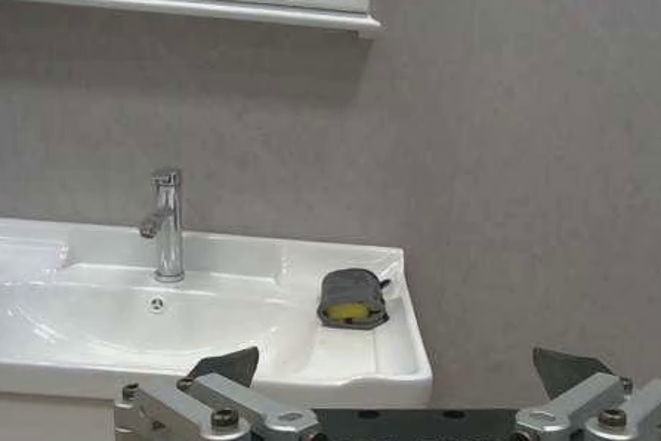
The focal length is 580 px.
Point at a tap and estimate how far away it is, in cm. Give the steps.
Location: (170, 193)
Opposite edges: (159, 170), (162, 281)
Size in pixels = √((162 − 159)² + (281 − 170)²) = 111 px
Real size ≈ 19.2 cm
Depth = focal length × real size / size in pixels = 580 × 19.2 / 111 = 100.3 cm
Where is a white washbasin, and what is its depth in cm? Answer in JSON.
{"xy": [55, 310], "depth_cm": 92.9}
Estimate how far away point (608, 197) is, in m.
1.065
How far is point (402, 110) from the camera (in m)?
1.021
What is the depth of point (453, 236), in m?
1.072
